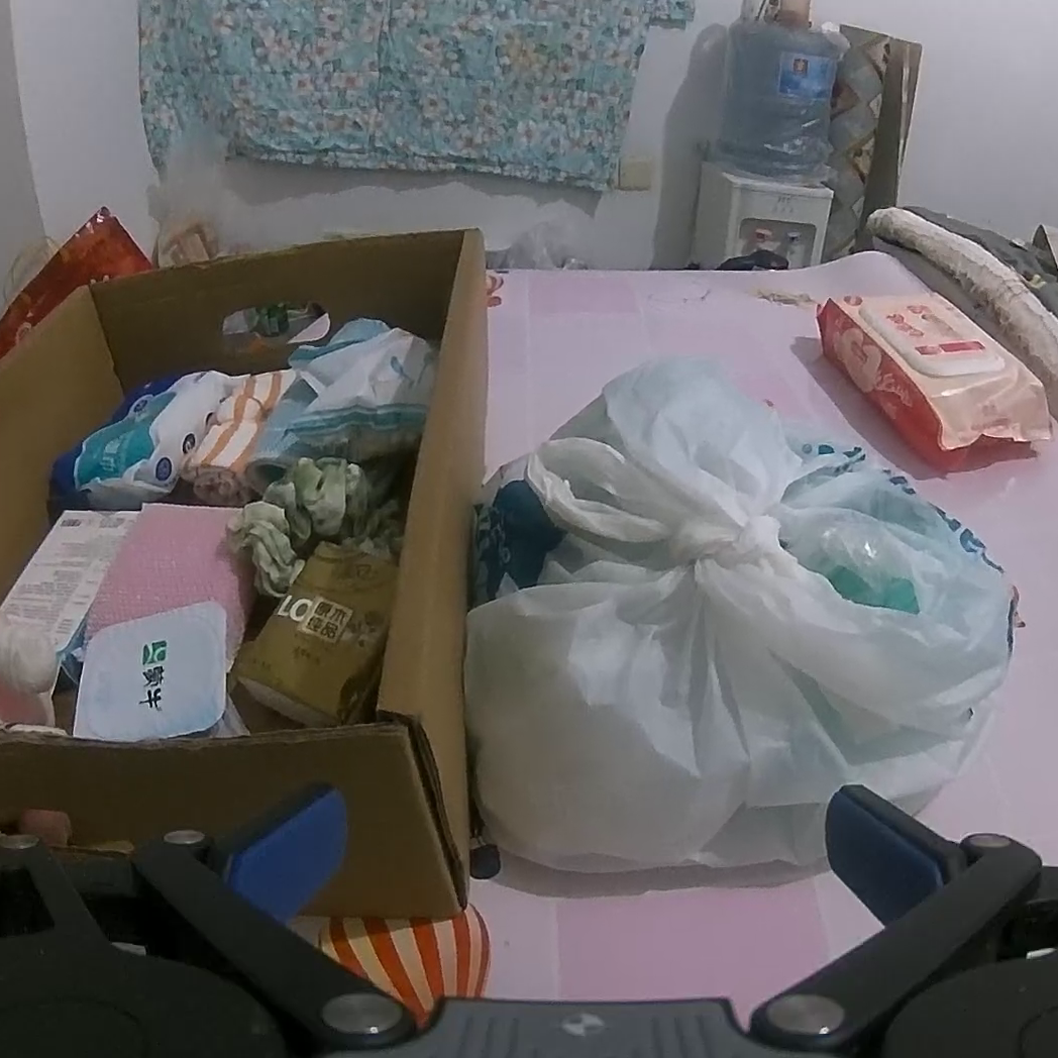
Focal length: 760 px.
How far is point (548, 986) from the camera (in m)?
0.217
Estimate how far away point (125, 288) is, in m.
0.401
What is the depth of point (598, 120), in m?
1.582
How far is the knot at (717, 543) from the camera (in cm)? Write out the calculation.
True size ≈ 3.5 cm
Edges: (669, 548), (780, 538)
Apparent size = √((780 − 669)² + (548 − 538)²) = 111 px
Depth = focal length × true size / apparent size = 760 × 3.5 / 111 = 24.0 cm
